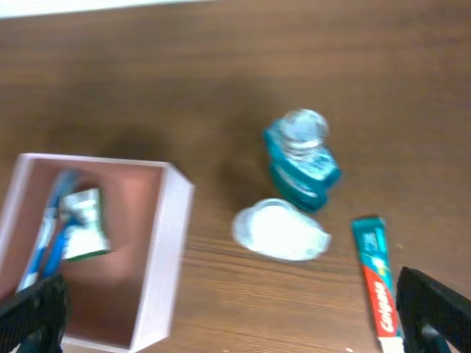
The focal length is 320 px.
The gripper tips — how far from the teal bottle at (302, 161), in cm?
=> Distance is 18.4 cm.
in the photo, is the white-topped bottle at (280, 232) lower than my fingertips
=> No.
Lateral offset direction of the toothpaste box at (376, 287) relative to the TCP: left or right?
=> Confirmed: right.
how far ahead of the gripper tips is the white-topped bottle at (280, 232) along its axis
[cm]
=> 11.8 cm more.
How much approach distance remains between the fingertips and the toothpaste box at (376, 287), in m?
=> About 0.184 m along the axis.
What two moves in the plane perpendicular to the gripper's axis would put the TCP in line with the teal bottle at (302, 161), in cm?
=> The sideways and vertical offset from the gripper's axis to the teal bottle at (302, 161) is 6.6 cm to the right and 2.6 cm down.
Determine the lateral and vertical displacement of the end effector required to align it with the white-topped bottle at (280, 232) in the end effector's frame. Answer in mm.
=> It's 42 mm to the right and 60 mm down in the gripper's frame.
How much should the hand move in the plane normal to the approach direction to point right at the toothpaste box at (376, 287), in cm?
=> Aligning the claw with the toothpaste box at (376, 287) in the gripper's own frame takes 16.4 cm to the right and 17.5 cm down.
